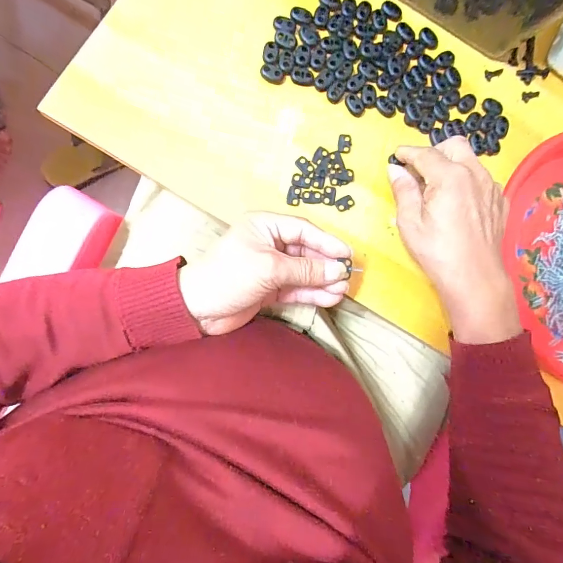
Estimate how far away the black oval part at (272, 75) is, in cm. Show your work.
Edge pixels: (261, 67), (284, 81)
True span ≈ 2.5 cm
Span in pixels = √((284 - 261)² + (81 - 67)²) = 27 px
Focal length ≈ 370 px
Distance from the camera = focal length × true span / span in pixels = 370 × 2.5 / 27 = 34.3 cm
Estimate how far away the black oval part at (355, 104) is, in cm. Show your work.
Edge pixels: (348, 94), (361, 116)
True span ≈ 2.5 cm
Span in pixels = √((361 - 348)² + (116 - 94)²) = 26 px
Distance from the camera = focal length × true span / span in pixels = 370 × 2.5 / 26 = 35.6 cm
